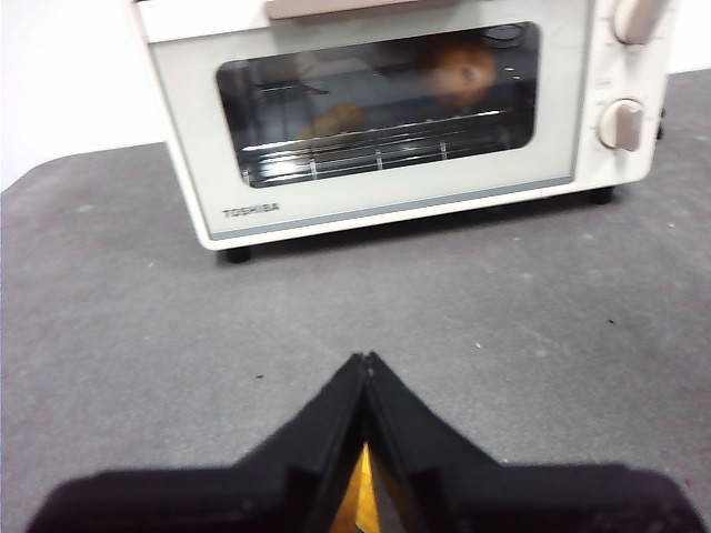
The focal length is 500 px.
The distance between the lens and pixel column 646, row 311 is 0.32 m.
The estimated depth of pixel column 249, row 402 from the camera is 0.29 m.
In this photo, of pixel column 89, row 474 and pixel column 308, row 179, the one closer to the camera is pixel column 89, row 474.
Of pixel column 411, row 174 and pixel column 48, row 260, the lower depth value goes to pixel column 411, row 174.
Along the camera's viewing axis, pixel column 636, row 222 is 0.41 m out.
